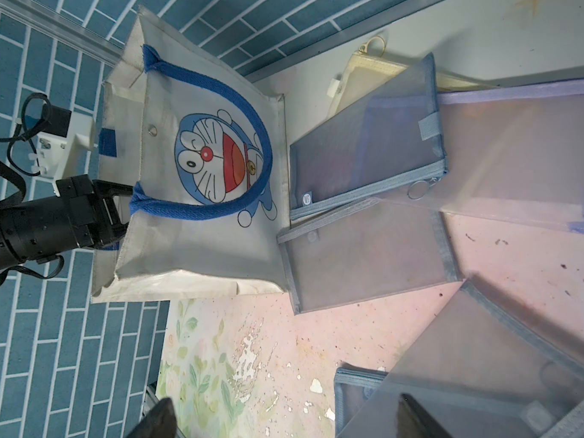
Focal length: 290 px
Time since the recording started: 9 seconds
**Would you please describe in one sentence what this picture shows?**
A robot arm is at a cream tote bag with a cartoon character on it, beside several translucent zip pouches on a worn pink surface, with blue tiles around.

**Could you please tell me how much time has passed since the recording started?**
It has been 9 seconds since the recording started.

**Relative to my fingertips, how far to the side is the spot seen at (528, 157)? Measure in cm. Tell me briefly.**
22.0 centimetres to the right or so.

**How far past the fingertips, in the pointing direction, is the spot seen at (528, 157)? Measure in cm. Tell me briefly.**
Something like 19.8 centimetres.

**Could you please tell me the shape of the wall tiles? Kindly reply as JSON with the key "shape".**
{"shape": "rectangular"}

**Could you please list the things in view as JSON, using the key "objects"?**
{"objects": ["tote bag with a cartoon print", "translucent zip pouches", "black robot arm", "blue tiles", "worn pink surface", "dark gripper tips at the bottom edge"]}

